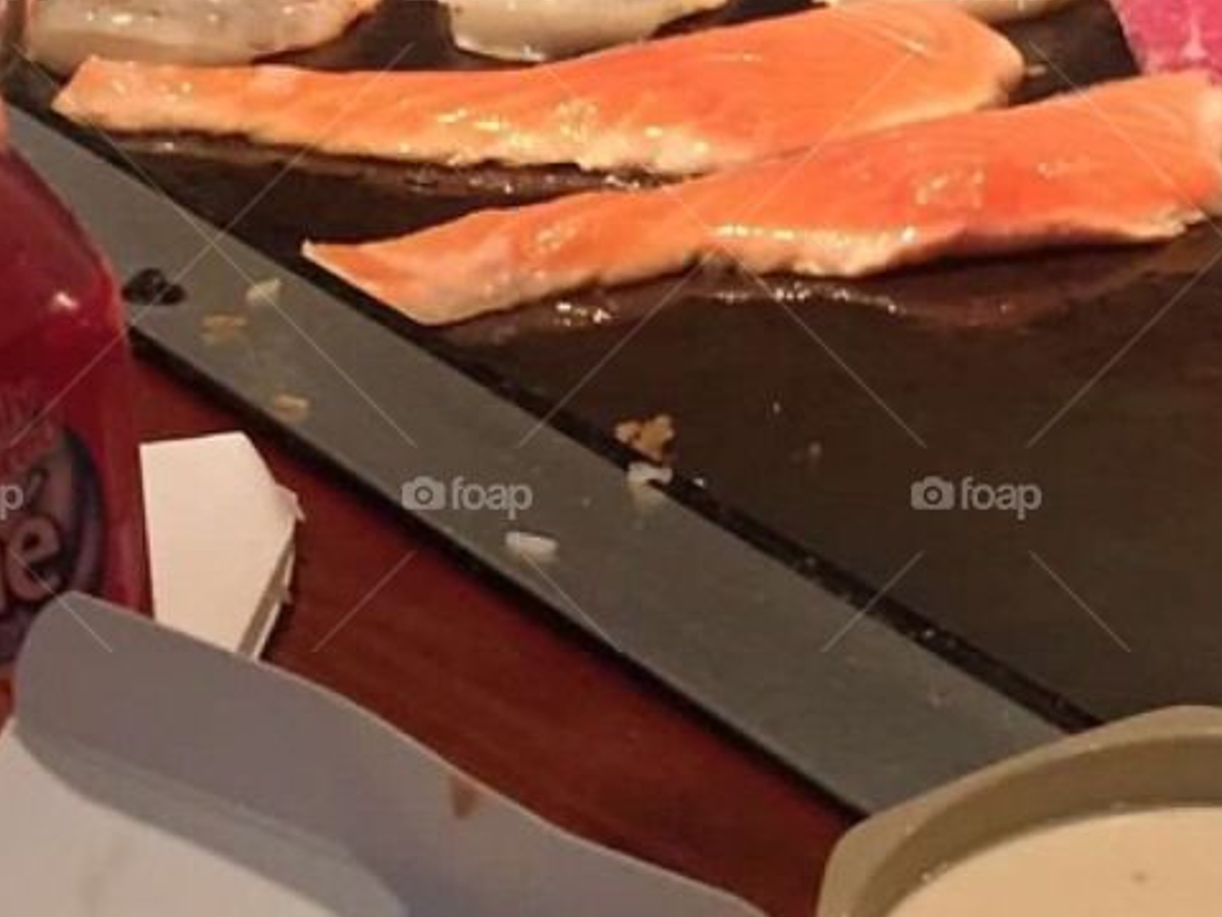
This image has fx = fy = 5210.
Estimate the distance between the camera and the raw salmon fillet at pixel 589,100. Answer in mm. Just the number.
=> 1101
